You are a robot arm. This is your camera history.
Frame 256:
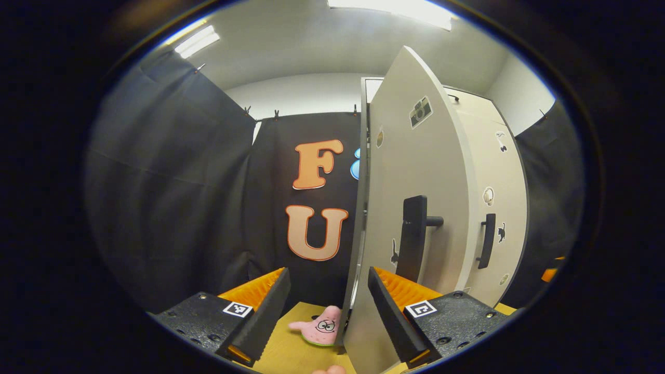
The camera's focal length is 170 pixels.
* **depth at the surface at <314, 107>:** 160.8 centimetres.
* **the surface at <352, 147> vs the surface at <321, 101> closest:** The surface at <352, 147>.
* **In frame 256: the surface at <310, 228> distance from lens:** 76.9 centimetres.
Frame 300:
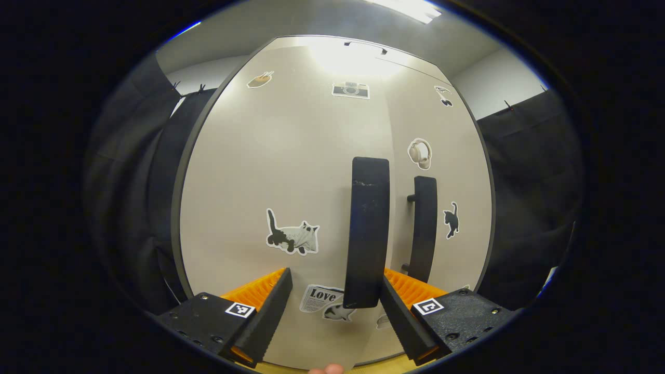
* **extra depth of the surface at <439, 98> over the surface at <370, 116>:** 4.4 centimetres.
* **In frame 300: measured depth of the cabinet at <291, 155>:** 16.9 centimetres.
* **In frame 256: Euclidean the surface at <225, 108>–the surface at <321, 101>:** 128.7 centimetres.
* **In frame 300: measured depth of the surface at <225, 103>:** 17.6 centimetres.
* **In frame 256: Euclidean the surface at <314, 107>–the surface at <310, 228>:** 149.8 centimetres.
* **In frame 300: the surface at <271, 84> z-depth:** 19.1 centimetres.
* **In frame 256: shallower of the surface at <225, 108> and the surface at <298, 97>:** The surface at <225, 108>.
